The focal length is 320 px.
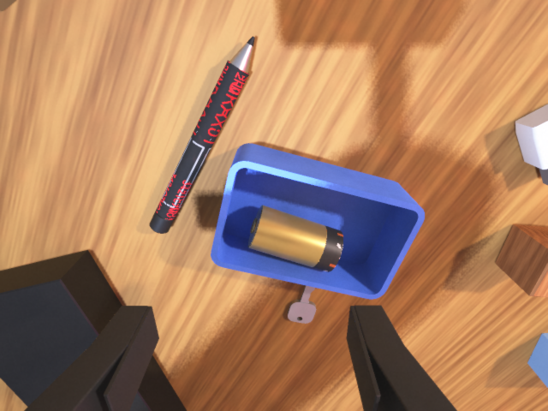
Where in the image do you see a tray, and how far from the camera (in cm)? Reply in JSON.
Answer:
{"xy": [356, 217], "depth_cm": 19.7}

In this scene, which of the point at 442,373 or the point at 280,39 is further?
the point at 442,373

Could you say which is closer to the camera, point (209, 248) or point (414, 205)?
point (414, 205)

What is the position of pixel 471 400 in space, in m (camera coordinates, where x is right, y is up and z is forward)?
(0.172, -0.169, 0.278)

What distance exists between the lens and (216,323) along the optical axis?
239 millimetres

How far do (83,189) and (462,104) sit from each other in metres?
0.221

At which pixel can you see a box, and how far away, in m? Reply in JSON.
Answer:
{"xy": [62, 327], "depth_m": 0.198}

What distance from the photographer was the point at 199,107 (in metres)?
0.172

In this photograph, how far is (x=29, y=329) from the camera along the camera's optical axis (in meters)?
0.199

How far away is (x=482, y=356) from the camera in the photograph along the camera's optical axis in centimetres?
25.5

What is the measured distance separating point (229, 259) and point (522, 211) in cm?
18.3

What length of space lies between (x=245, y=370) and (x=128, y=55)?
23.8 centimetres

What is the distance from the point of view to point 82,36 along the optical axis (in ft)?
0.515

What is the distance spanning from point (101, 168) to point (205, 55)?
8.9 cm

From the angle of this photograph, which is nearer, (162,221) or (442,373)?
(162,221)

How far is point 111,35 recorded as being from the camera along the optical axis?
0.157 metres

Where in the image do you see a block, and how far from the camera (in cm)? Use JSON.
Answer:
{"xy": [527, 259], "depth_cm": 18.9}

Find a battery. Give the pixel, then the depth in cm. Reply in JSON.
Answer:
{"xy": [295, 239], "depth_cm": 17.5}

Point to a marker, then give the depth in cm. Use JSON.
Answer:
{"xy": [203, 138], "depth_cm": 16.7}

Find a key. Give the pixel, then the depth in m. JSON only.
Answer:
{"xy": [302, 307], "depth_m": 0.229}

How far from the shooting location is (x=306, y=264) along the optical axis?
184mm

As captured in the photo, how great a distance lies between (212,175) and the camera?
18.9cm

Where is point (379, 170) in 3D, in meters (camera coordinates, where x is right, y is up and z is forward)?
(0.062, 0.020, 0.187)
